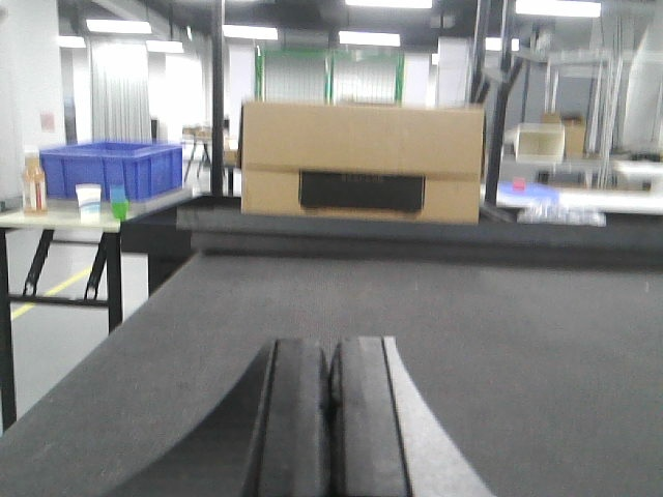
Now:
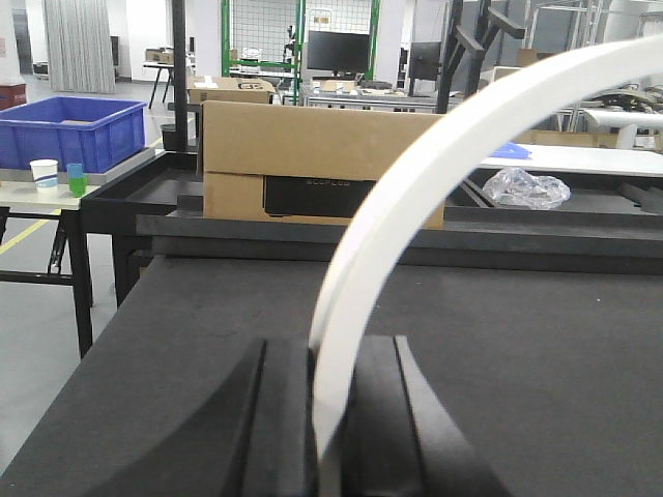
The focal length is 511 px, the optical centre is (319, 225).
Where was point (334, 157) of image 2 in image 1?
[367, 153]
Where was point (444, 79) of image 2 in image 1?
hidden
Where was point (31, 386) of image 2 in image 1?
hidden
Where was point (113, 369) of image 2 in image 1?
[153, 322]
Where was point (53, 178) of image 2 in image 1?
[96, 205]
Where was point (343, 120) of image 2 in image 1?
[376, 116]
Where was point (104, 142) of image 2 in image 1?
[145, 175]
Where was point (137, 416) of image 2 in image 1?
[177, 353]
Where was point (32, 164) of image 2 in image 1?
[77, 187]
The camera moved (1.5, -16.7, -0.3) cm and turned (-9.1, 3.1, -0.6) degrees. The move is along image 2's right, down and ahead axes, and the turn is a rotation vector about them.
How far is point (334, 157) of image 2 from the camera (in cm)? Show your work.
Match in image 1: (367, 153)
Lens distortion: small
Corrected for the turn = (367, 153) rotated by (9.1, -3.1, 0.6) degrees = (342, 68)
Parallax in y = 68 - 157 = -89 px
Pixels from centre = 68 - 225 = -157 px
Depth = (focal length · move down - pixels from centre · move ahead) / parallax = (511 · (-16.7) - (-157) · (-0.3)) / (-89) = (-8533.7 - 47.1) / (-89) = -8580.8 / (-89) = 96.4 cm
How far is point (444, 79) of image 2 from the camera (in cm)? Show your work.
Match in image 1: hidden, so can't triangulate
Estimated depth ≈ 185.4 cm
